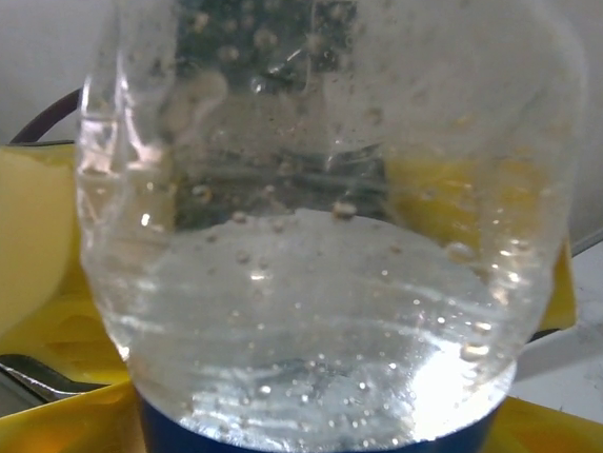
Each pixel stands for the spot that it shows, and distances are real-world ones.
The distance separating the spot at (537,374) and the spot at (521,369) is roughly 0.022 m.
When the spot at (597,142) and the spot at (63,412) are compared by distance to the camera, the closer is the spot at (63,412).
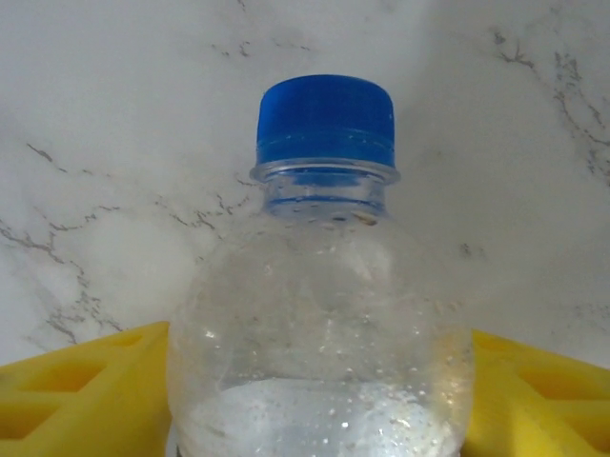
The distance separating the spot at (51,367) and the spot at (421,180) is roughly 0.099 m.
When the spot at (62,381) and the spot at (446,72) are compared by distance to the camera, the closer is the spot at (62,381).
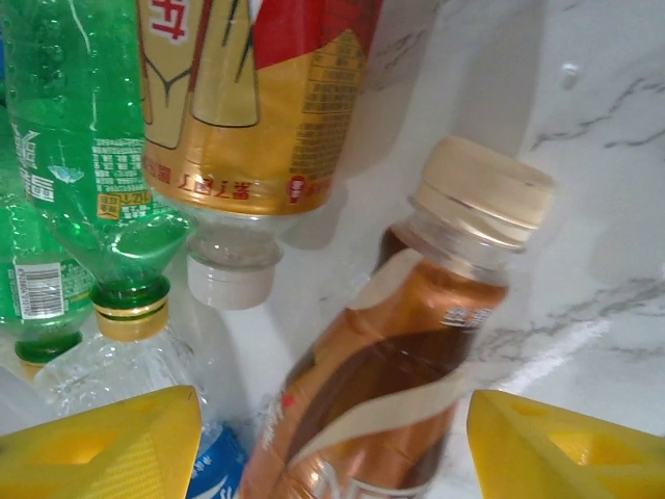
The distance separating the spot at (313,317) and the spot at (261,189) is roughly 0.079 m.
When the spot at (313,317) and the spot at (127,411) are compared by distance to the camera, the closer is the spot at (127,411).
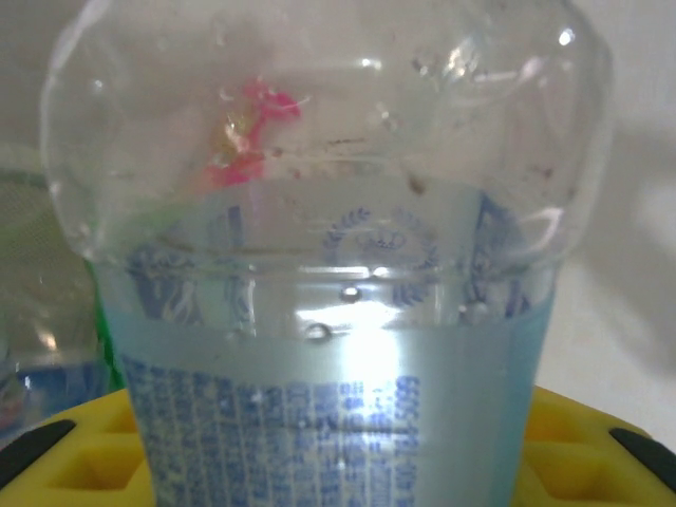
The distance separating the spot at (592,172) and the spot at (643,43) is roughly 0.150 m.
